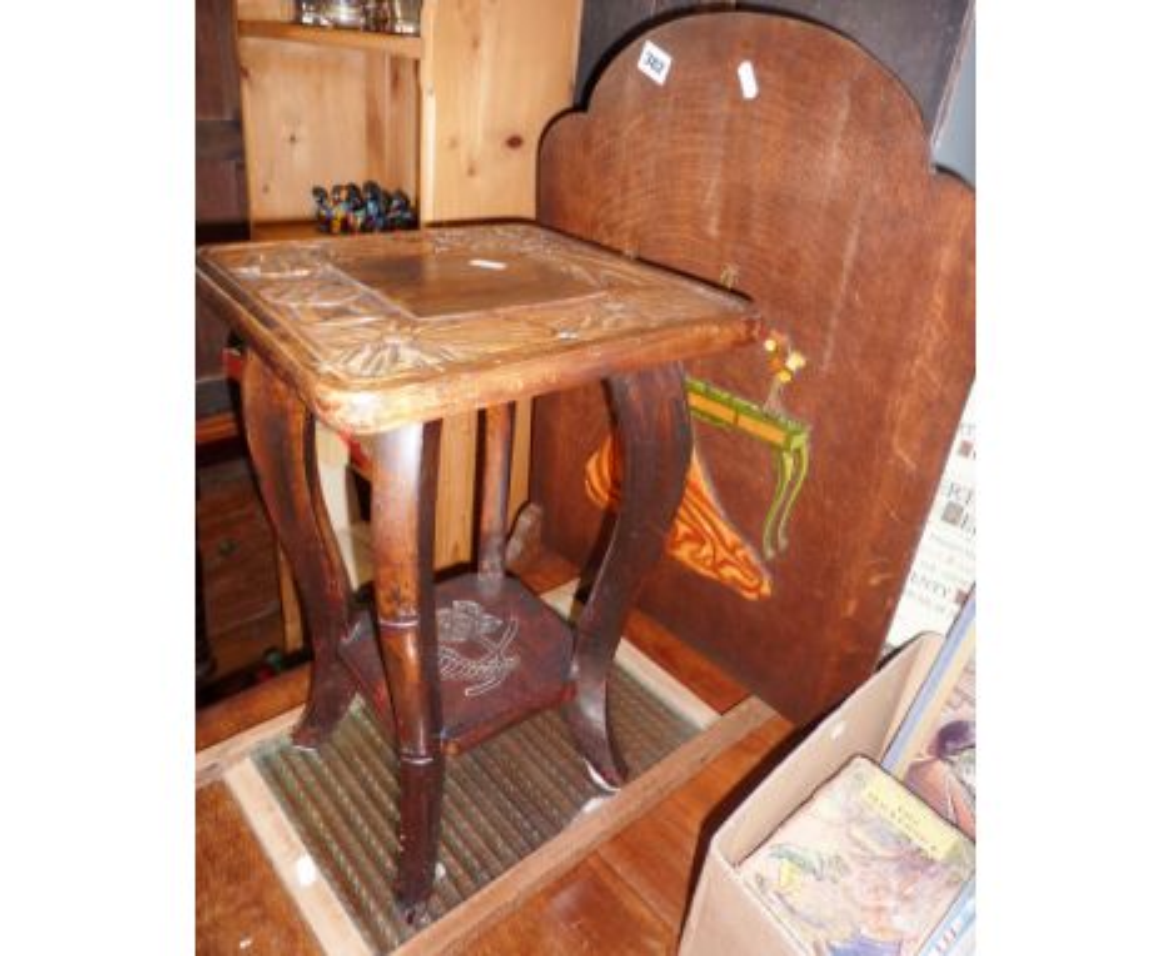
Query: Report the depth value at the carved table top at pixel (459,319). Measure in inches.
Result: about 30.8 inches
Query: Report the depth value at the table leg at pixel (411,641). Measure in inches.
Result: about 33.0 inches
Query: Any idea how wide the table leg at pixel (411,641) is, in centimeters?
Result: about 4.4 centimeters
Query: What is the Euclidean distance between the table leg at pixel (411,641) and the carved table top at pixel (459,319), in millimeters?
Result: about 264 millimeters
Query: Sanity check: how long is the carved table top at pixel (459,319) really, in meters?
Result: about 0.433 meters
